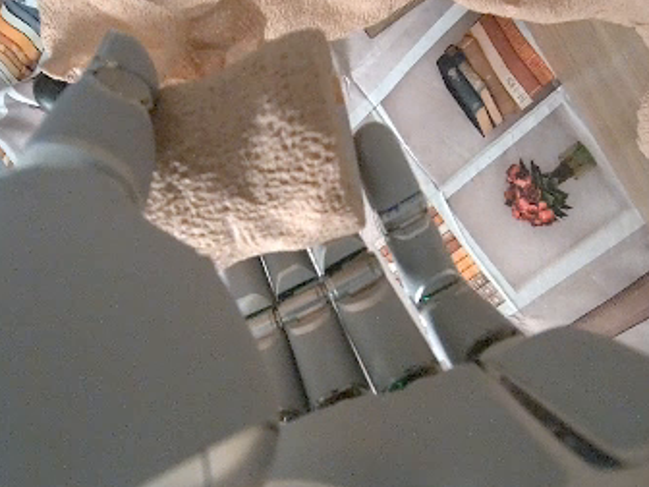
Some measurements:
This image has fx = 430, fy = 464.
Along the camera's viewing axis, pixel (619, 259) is 64.2 cm out.
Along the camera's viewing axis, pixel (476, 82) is 64.2 cm out.
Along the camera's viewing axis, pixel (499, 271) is 67.2 cm out.
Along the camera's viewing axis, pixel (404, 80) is 66.0 cm out.
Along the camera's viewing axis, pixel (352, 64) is 68.5 cm out.
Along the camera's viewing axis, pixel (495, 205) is 66.2 cm out.
